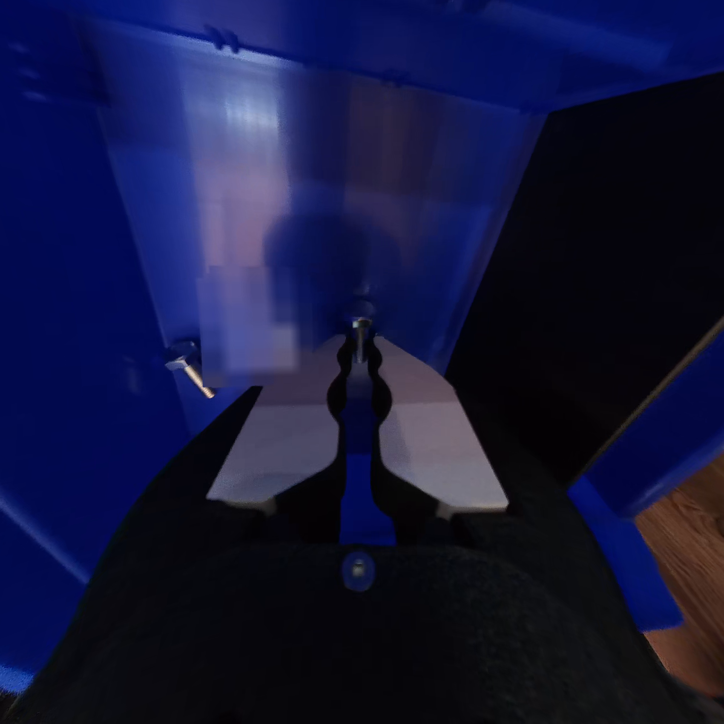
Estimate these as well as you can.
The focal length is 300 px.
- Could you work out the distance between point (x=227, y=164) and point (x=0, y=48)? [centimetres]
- 4.8 cm.
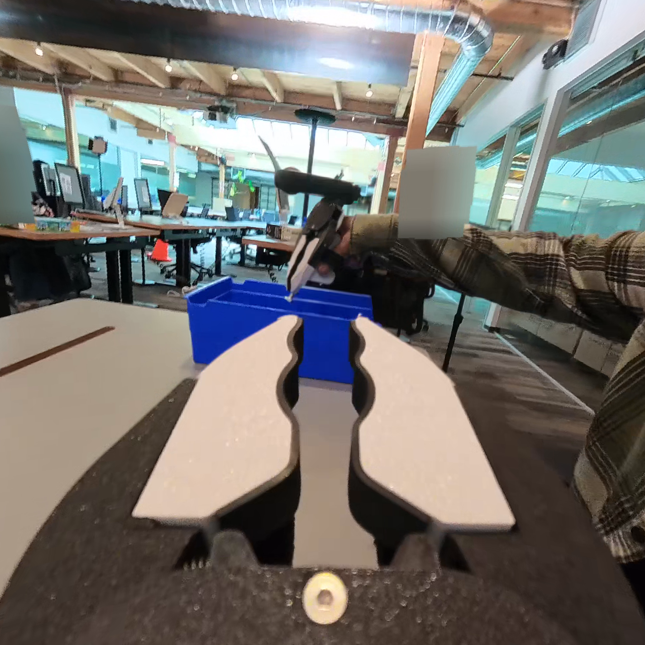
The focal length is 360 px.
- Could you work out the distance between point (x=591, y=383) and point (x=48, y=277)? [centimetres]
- 425.2 cm.
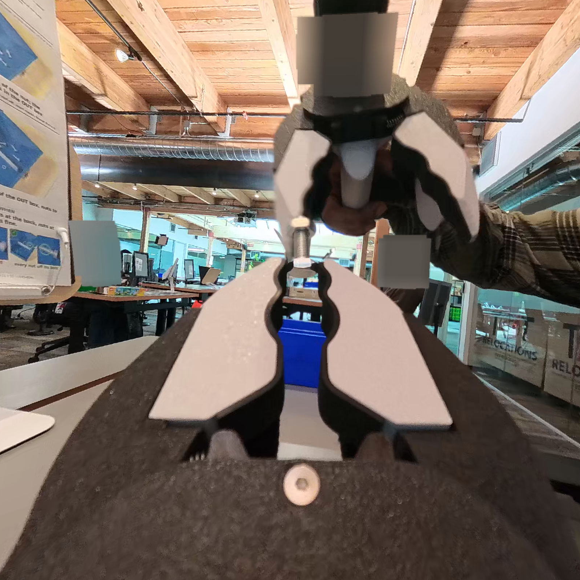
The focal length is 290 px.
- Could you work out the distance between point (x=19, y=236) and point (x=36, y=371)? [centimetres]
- 30.1 cm.
